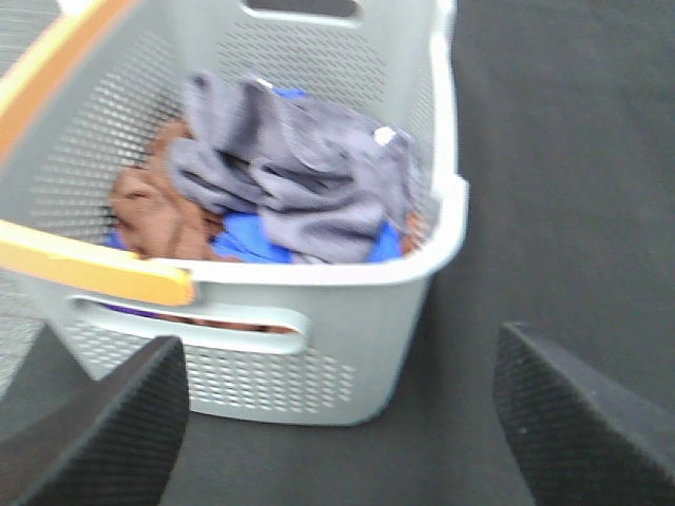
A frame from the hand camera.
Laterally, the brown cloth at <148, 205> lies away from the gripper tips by 5.6 inches left.
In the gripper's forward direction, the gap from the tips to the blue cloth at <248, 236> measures 11.8 inches.
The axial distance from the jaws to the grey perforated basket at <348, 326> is 5.0 inches.
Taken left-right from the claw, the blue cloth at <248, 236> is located 2.7 inches left.
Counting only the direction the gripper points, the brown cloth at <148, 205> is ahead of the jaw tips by 11.3 inches.
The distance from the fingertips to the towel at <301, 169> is 10.9 inches.
